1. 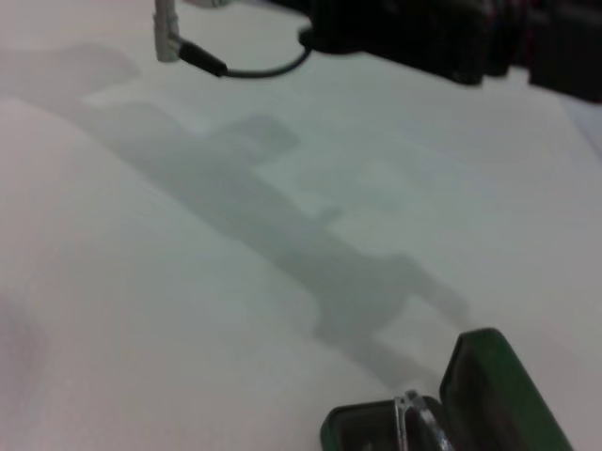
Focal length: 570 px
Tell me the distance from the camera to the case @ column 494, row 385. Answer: From where the picture was taken, the case @ column 494, row 385 is about 232 millimeters away.
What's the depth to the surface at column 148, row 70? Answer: Along the camera's viewing axis, the surface at column 148, row 70 is 442 millimeters out.
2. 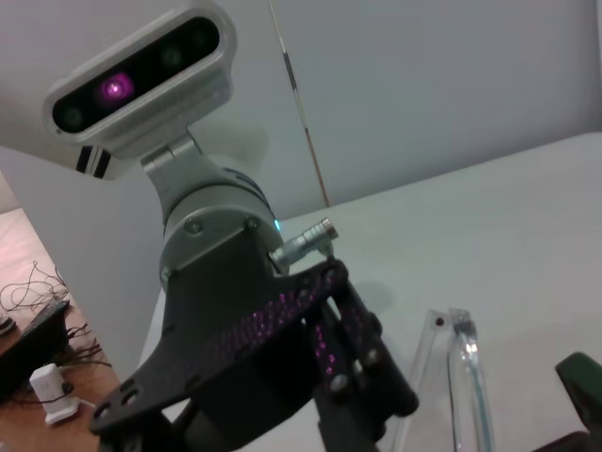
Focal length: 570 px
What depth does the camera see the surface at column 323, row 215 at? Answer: The surface at column 323, row 215 appears at a camera distance of 710 millimeters.
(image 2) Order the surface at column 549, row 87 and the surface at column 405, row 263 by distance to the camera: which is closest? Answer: Of the surface at column 549, row 87 and the surface at column 405, row 263, the camera is closer to the surface at column 405, row 263.
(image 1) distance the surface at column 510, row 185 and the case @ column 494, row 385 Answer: The surface at column 510, row 185 and the case @ column 494, row 385 are 283 millimeters apart.
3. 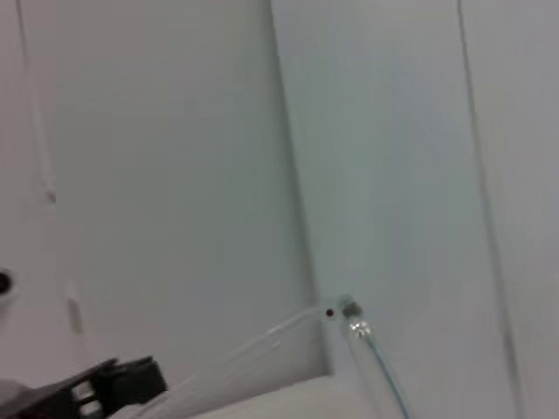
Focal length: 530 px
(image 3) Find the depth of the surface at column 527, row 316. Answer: The camera sees the surface at column 527, row 316 at a depth of 468 millimeters.
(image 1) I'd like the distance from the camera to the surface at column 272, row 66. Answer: From the lens, the surface at column 272, row 66 is about 504 millimeters away.
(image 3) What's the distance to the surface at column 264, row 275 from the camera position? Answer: Relative to the camera, the surface at column 264, row 275 sits at a depth of 806 millimeters.
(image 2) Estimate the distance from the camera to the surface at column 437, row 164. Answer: The camera sees the surface at column 437, row 164 at a depth of 722 millimeters.
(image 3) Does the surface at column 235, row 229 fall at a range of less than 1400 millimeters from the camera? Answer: yes
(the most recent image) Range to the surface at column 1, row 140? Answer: The z-distance from the camera to the surface at column 1, row 140 is 649 millimeters.
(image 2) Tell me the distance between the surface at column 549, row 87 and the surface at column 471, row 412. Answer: Going straight from the surface at column 549, row 87 to the surface at column 471, row 412 covers 459 millimeters.
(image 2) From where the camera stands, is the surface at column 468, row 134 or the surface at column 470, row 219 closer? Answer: Comparing the surface at column 468, row 134 and the surface at column 470, row 219, the smaller distance from the camera belongs to the surface at column 470, row 219.
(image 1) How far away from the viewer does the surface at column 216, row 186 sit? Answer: Seen from the camera, the surface at column 216, row 186 lies at a depth of 371 millimeters.
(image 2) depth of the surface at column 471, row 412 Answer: The estimated depth of the surface at column 471, row 412 from the camera is 386 millimeters.
